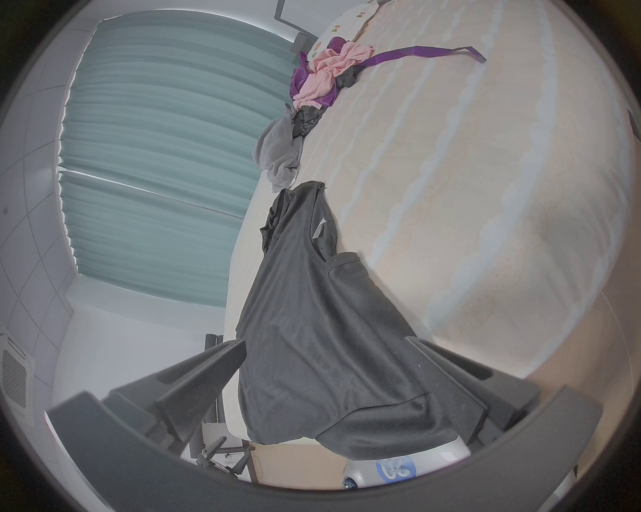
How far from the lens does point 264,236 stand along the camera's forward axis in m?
0.418

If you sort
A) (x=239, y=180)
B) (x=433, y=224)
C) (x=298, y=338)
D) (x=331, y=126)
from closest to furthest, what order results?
(x=433, y=224) < (x=298, y=338) < (x=331, y=126) < (x=239, y=180)

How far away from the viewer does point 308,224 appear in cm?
28.1

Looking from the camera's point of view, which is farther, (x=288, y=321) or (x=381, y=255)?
(x=288, y=321)

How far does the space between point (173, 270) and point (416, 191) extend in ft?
8.514

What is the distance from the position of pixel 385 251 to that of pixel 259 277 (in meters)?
0.368

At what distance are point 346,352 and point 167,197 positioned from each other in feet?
6.641

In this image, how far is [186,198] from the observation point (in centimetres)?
139.1

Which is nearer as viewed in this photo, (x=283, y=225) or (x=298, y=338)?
(x=298, y=338)

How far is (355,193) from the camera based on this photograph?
0.205 metres

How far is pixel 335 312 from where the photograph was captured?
0.184 meters

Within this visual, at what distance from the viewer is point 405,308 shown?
0.397ft

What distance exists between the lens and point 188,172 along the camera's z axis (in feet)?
4.135

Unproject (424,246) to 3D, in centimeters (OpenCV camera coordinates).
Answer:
(7.9, -0.7, 11.8)

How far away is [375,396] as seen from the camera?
11.0 cm

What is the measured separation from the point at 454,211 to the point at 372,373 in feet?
0.456

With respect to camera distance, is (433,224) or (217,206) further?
(217,206)

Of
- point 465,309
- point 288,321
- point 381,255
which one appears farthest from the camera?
point 288,321

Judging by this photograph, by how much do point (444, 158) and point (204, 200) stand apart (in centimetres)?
190.7

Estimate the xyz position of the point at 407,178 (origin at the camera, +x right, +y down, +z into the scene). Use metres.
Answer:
(0.082, -0.072, 0.143)

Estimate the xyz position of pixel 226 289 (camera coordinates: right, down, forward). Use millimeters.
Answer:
(-1354, 485, 2298)

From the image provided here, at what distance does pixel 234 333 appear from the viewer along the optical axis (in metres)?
0.653

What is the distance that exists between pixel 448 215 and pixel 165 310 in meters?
3.025
